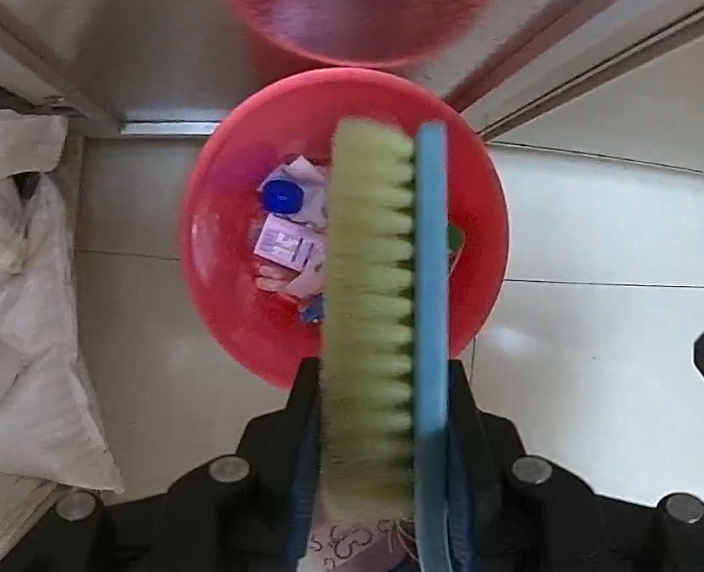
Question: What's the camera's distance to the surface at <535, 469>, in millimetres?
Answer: approximately 75 mm

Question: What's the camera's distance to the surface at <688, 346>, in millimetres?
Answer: approximately 622 mm

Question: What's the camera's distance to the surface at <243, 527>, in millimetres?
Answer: approximately 70 mm

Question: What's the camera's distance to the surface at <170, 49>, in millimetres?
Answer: approximately 249 mm

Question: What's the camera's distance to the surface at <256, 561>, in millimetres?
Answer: approximately 67 mm

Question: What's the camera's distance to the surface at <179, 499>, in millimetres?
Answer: approximately 69 mm

